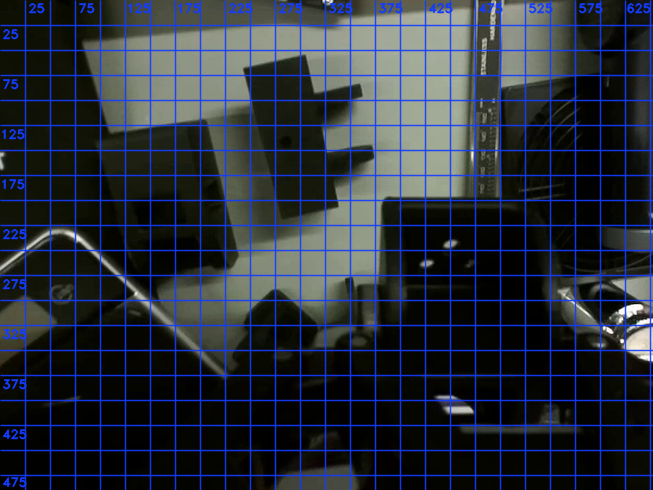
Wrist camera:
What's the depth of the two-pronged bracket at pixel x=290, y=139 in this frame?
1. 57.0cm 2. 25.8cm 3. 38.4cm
2
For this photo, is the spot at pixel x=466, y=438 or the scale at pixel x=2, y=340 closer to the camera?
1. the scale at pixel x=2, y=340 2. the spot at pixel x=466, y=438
2
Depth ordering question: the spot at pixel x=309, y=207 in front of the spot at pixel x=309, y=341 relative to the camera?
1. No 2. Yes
2
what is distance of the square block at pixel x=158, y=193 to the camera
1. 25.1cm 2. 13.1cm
1
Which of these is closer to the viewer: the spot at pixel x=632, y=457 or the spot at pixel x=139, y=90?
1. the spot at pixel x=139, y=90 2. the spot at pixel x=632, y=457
2
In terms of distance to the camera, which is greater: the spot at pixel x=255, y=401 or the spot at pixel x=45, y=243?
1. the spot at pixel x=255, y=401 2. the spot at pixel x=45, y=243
2
